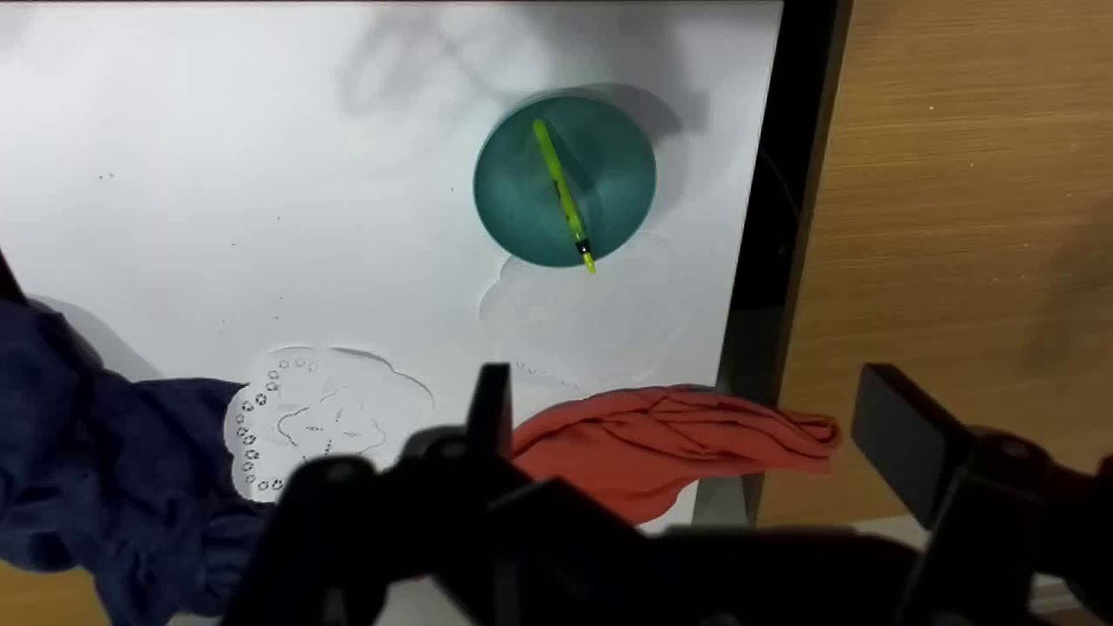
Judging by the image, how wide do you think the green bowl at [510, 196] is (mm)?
175
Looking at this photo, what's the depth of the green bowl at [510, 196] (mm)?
650
